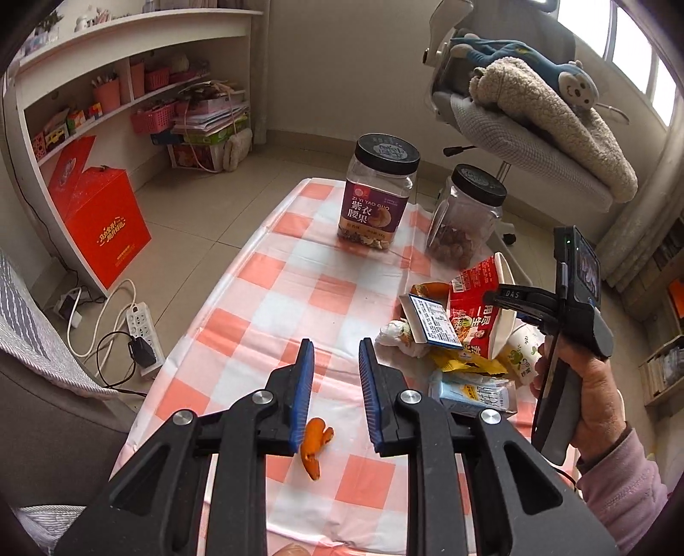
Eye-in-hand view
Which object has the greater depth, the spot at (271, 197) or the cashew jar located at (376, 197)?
The spot at (271, 197).
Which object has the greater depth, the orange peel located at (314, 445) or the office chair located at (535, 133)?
The office chair.
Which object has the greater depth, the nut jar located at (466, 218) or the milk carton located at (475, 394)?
The nut jar.
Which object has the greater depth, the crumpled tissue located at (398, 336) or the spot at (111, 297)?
The spot at (111, 297).
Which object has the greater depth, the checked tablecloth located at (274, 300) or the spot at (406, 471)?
The checked tablecloth located at (274, 300).
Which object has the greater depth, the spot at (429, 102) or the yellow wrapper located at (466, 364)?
The spot at (429, 102).
